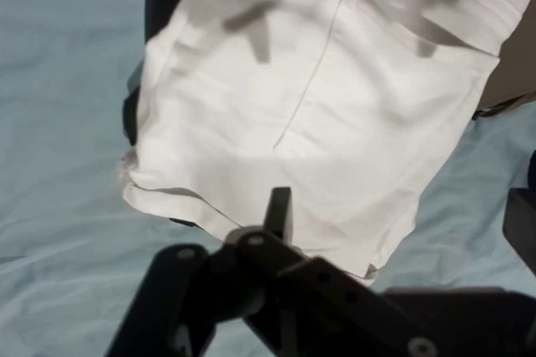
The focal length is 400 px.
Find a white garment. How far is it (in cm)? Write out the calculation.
Pixel: (303, 98)
Opposite edges: (150, 41), (464, 126)
Size in the image = √((464 − 150)² + (126 − 41)²) = 325 px
Actual size ≈ 22.7 cm
Distance from the camera = focal length × actual size ÷ size in the image = 400 × 22.7 ÷ 325 = 27.9 cm
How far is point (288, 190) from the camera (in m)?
0.152
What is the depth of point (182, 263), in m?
0.103
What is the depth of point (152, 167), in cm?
28.8
